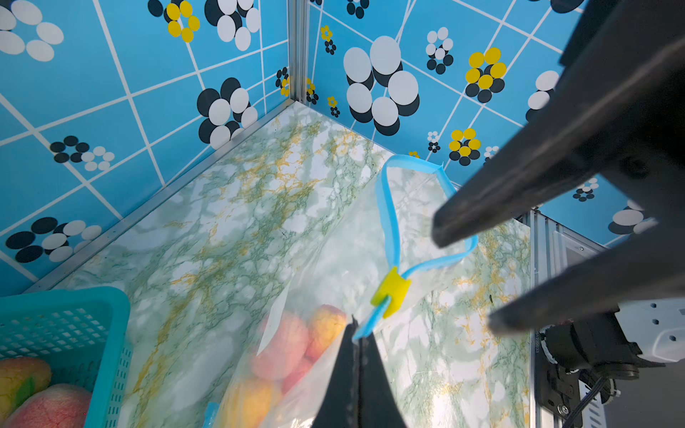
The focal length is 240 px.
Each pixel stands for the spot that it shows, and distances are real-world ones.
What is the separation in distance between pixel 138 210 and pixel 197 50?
0.288 m

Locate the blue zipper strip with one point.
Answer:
[388, 229]

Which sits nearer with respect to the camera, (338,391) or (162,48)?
(338,391)

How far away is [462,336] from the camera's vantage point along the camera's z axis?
16.60 inches

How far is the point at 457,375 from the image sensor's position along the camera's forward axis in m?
0.386

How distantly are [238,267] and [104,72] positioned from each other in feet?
1.028

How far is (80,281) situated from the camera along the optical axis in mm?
349

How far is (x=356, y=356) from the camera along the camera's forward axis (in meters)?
0.075

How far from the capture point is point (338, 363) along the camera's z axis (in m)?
0.072

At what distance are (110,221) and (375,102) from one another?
60.9 cm

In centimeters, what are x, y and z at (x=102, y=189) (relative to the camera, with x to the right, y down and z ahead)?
(-40.4, -1.8, 38.4)

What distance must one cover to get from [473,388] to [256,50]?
0.739 metres

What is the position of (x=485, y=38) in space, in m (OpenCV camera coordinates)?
(0.254, -0.294, 0.462)

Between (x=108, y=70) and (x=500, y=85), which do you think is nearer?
(x=108, y=70)

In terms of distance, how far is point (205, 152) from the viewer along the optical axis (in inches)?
21.11

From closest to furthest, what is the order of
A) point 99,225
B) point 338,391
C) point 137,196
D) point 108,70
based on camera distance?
point 338,391 < point 108,70 < point 99,225 < point 137,196

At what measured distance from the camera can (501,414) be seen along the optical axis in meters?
0.369

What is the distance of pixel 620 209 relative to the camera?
54.6cm
